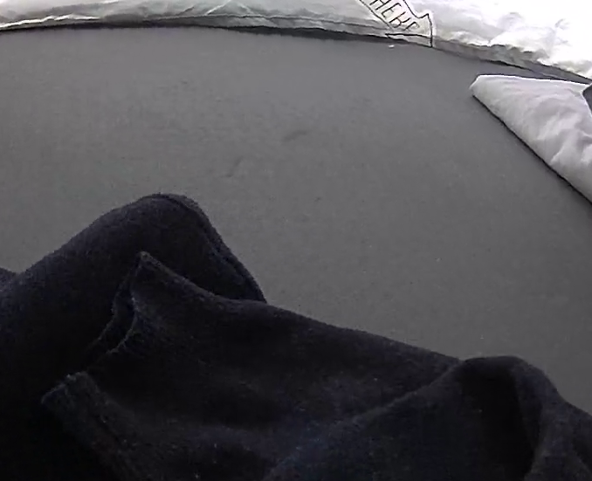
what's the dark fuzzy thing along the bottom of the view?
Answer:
It's a piece of soft dark fabric, possibly a garment, lying in folds.
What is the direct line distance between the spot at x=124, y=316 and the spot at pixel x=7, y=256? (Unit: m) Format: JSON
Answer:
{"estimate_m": 0.134}
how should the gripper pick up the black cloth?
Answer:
Pinch a raised fold or a free edge and lift slowly so it doesn't drag or bunch up.
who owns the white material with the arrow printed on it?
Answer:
Can't tell from the photo.
